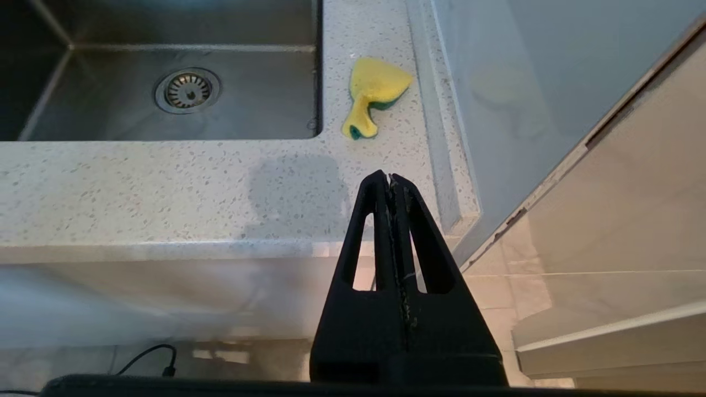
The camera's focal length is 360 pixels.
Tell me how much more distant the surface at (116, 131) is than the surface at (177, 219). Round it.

about 0.30 meters

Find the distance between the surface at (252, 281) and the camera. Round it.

about 0.35 meters

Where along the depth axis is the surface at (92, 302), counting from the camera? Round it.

about 0.40 meters

